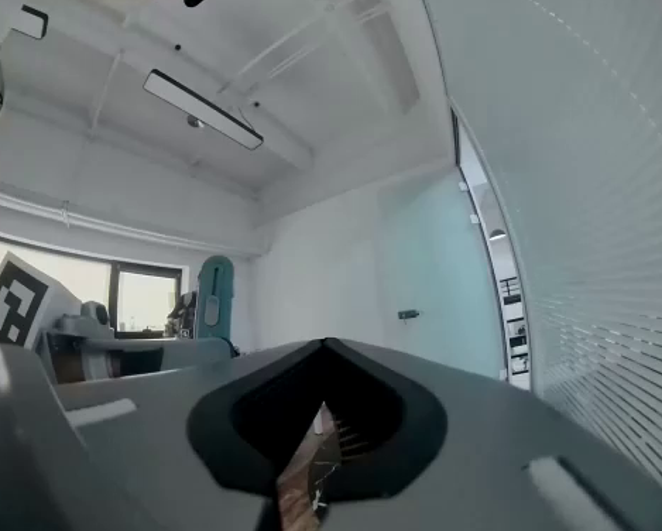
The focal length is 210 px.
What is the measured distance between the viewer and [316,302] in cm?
262.1

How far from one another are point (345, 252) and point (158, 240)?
2.25m

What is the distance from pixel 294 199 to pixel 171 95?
2.08 metres

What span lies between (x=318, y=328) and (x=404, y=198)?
5.914 feet

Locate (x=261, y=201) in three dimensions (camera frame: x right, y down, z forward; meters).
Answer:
(-1.217, -1.108, 3.491)

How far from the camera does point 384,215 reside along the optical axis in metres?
2.21

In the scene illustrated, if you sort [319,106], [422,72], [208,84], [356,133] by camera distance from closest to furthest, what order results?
[422,72] → [208,84] → [319,106] → [356,133]

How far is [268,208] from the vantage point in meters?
3.36

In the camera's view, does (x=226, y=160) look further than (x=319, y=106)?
Yes

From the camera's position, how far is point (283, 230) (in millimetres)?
3095

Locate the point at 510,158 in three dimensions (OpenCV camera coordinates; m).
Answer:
(0.704, -0.391, 0.615)

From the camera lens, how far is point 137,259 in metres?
2.12

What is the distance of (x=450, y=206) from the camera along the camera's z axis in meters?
1.85

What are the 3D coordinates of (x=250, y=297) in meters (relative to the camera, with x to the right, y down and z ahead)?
(-1.304, 0.535, 3.352)

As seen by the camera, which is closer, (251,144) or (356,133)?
(251,144)

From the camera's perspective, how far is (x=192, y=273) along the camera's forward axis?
8.847 ft

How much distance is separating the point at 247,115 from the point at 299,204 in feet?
4.55

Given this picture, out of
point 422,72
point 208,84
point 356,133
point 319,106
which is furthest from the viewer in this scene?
point 356,133

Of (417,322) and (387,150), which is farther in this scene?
(387,150)

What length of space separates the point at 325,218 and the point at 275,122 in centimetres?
144.5

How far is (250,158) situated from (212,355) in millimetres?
3358

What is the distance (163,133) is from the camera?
2.00 metres

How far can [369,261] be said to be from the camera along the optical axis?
2.27 m
